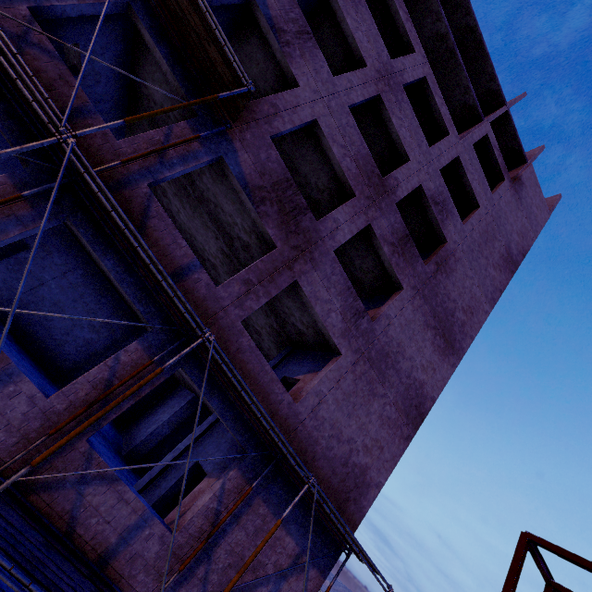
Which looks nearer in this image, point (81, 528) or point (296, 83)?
point (81, 528)

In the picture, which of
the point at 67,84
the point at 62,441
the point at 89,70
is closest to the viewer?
the point at 62,441

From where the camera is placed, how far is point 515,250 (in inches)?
678

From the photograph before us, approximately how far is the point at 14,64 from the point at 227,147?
4.41 metres

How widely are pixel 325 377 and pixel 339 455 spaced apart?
8.01 ft

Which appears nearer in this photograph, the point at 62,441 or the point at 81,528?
the point at 62,441

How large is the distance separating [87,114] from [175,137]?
1.81 meters

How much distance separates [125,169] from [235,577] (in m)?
8.67

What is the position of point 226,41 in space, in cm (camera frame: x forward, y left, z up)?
(653, 154, 562)

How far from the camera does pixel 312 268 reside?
30.5ft

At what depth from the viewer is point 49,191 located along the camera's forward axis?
600cm

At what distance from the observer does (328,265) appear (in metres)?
9.68

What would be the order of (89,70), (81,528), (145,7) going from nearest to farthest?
(81,528) < (145,7) < (89,70)

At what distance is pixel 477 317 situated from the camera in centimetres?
1424

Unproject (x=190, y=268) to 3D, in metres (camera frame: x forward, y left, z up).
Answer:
(7.32, 2.62, 0.67)

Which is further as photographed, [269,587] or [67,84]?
[269,587]

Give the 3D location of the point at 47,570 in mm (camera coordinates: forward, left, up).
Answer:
(4598, 3858, -4260)

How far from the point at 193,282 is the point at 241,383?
2.89 metres

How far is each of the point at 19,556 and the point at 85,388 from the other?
255cm

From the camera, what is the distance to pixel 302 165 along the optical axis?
1227 cm

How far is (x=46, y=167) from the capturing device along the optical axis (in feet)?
19.7

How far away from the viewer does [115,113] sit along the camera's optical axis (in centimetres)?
1133

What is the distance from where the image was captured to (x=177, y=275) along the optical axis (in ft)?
23.4
